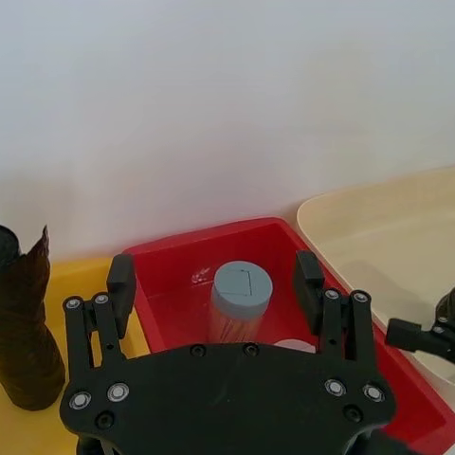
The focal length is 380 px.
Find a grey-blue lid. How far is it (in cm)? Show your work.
Pixel: (241, 291)
Endpoints: (213, 284), (270, 296)
Size in the image = √((270 − 213)² + (296 − 284)²) = 58 px
Actual size ≈ 4.8 cm
Depth = focal length × actual size / size in the image = 380 × 4.8 / 58 = 31.4 cm
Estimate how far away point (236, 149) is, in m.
0.349
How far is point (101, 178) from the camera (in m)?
0.314
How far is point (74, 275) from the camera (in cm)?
33.4
